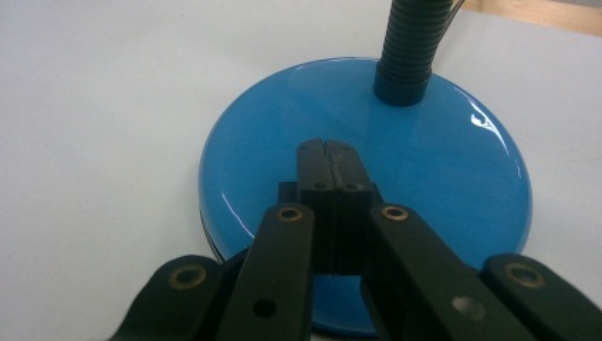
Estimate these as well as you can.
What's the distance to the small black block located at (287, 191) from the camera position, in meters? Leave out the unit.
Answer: 0.100
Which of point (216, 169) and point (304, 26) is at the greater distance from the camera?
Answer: point (304, 26)
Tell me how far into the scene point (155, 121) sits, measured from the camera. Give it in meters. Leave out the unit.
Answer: 0.175
